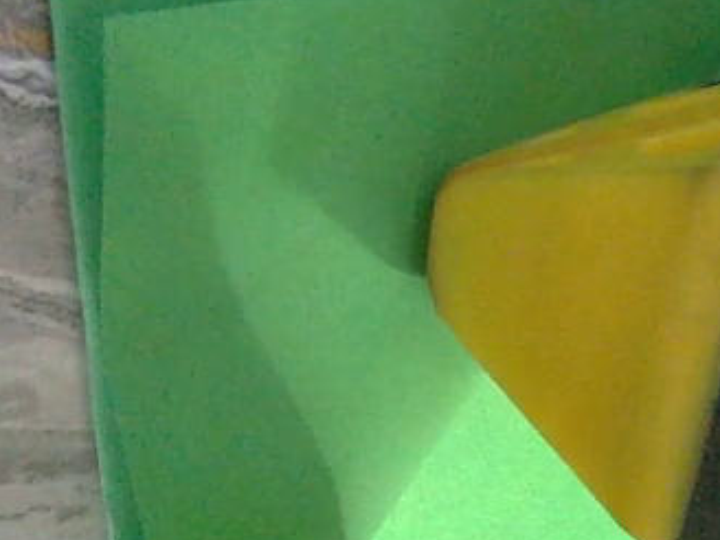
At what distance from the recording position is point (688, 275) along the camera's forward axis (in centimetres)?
6.6

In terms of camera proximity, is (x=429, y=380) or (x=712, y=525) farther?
(x=429, y=380)

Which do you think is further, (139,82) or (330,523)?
(330,523)

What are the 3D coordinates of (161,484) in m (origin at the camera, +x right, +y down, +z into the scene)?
(-0.021, 0.023, 0.091)

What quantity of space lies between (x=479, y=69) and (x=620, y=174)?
0.03 meters

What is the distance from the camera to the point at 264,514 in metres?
0.10

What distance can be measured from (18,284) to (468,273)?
43mm

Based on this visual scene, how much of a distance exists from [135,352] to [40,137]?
23mm

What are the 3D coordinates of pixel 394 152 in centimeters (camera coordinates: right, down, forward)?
(0.4, -1.2, 9.1)

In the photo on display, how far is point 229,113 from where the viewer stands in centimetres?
7.9

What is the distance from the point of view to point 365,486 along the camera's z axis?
0.11m

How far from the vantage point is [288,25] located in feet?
0.26

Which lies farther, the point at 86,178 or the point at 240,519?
the point at 240,519

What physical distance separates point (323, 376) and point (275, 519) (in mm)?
19

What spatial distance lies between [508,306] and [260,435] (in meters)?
0.03

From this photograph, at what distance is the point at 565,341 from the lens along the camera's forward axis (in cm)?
7.8

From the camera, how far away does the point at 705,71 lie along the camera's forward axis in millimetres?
112

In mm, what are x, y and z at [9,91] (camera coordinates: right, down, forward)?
(-27, -14, 69)

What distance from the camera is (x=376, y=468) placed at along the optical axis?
10.6 centimetres

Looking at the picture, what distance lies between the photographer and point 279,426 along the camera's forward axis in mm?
97

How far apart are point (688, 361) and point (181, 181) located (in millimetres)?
46
